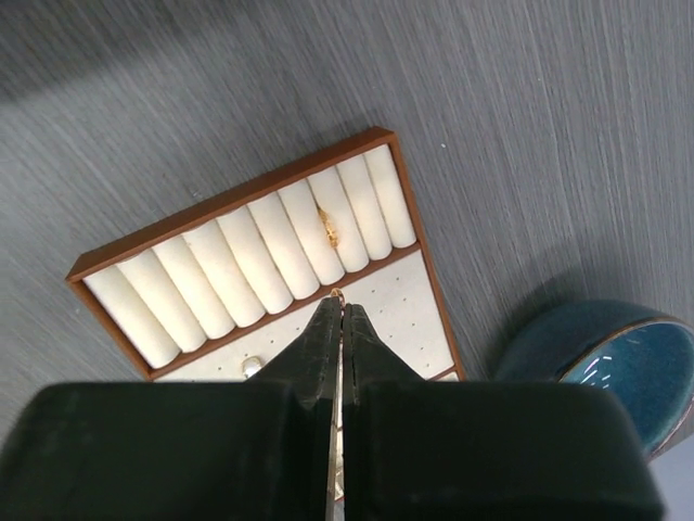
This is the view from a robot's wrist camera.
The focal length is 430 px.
Prompt: What's the camera depth reading for the spot at (x=663, y=83)?
Response: Somewhere near 25.5 cm.

Prompt: Which is at a greater distance from the camera, the spot at (x=678, y=467) or the spot at (x=319, y=212)?
Response: The spot at (x=678, y=467), I'd say.

Prompt: Depth reading at the spot at (x=624, y=224)?
Response: It's 29.3 cm away.

